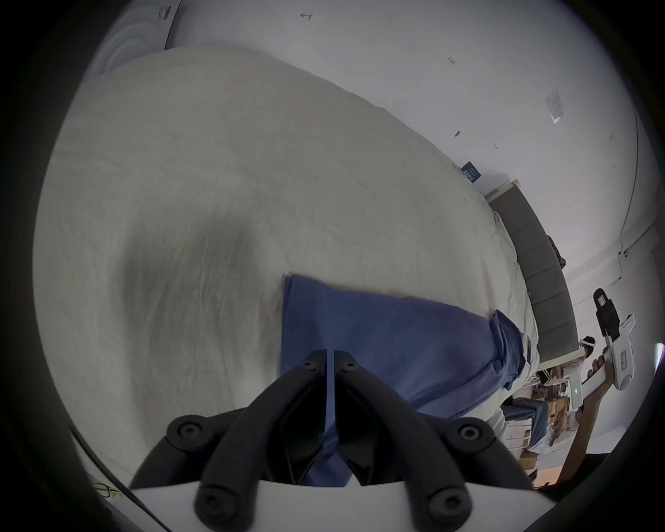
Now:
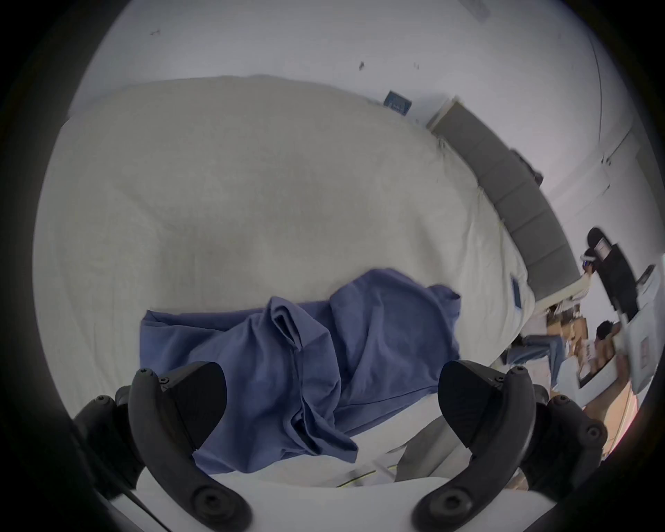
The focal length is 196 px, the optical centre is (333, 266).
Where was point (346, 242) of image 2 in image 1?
[473, 286]
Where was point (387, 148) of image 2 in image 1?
[475, 219]
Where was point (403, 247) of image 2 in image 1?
[489, 298]
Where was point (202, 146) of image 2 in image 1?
[397, 173]
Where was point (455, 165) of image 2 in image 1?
[504, 240]
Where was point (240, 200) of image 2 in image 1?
[435, 236]
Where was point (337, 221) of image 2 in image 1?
[469, 270]
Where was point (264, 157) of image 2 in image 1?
[433, 206]
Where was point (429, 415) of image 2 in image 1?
[490, 411]
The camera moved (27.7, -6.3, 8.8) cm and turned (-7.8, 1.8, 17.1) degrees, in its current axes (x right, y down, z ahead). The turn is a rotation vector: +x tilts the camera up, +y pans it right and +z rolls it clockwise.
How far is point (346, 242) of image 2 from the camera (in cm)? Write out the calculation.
In image 1: (473, 286)
Lens distortion: too large to triangulate
Depth ≈ 28.6 cm
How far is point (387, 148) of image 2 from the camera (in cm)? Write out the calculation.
In image 1: (475, 219)
Lens distortion: too large to triangulate
Depth ≈ 49.9 cm
